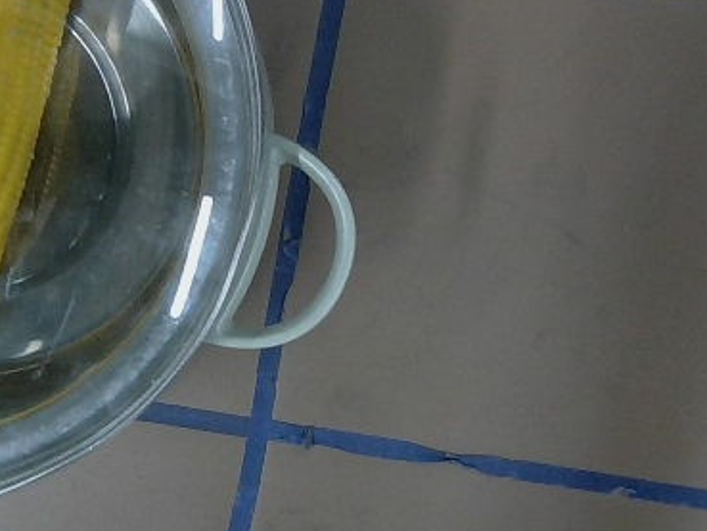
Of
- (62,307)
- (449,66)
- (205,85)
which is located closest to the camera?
(205,85)

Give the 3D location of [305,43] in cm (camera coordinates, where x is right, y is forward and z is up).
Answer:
(-2.2, 39.9, 10.1)

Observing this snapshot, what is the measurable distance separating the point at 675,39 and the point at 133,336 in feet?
0.94

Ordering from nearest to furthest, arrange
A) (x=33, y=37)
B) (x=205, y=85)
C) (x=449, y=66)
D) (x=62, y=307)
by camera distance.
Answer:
1. (x=205, y=85)
2. (x=33, y=37)
3. (x=62, y=307)
4. (x=449, y=66)

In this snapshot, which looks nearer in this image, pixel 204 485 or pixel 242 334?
pixel 242 334

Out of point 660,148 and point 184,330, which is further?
point 660,148

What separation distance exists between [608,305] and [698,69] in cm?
11.6

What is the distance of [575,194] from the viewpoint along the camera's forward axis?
1.373ft

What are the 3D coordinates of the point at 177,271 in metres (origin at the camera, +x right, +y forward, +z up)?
(-0.057, 0.285, -0.002)

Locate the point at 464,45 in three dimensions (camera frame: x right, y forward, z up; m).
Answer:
(0.050, 0.406, 0.101)

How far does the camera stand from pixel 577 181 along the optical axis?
0.42 metres

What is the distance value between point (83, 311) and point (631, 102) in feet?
0.86

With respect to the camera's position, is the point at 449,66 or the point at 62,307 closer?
the point at 62,307

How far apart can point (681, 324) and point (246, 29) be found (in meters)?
0.27

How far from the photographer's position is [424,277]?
1.364 feet

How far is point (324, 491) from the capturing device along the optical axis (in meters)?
0.42

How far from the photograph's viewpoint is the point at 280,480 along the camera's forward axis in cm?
42.0

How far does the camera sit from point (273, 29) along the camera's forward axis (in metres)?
0.40

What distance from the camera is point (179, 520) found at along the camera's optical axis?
417 mm

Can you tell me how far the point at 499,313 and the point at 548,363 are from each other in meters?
0.03

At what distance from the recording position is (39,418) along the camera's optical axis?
0.930 feet

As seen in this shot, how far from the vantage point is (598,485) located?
435mm

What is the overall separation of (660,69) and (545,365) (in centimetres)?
14.7
